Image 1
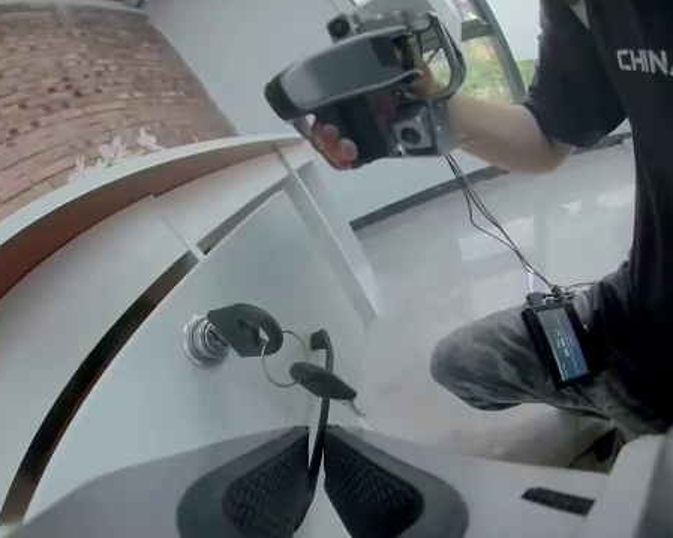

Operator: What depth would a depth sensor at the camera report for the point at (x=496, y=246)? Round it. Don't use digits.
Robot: one hundred one centimetres
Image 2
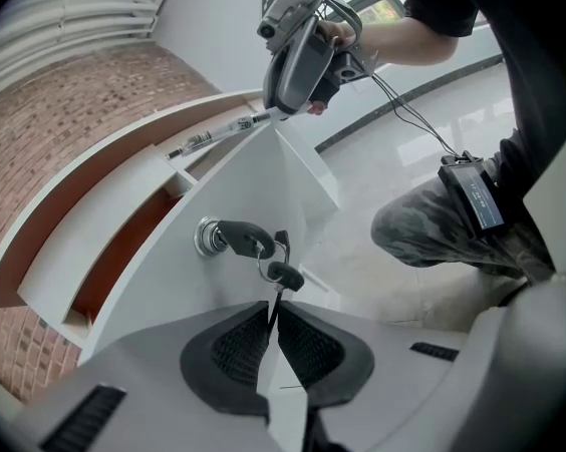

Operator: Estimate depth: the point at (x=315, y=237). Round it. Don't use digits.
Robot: eighty-five centimetres
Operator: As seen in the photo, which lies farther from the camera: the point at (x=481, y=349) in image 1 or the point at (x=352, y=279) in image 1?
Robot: the point at (x=352, y=279) in image 1
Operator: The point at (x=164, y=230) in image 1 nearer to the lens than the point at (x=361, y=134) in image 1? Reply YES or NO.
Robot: NO
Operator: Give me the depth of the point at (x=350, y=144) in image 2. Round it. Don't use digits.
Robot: one hundred thirty-three centimetres
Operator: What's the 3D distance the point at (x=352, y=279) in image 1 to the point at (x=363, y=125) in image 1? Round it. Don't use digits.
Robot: seventy-three centimetres
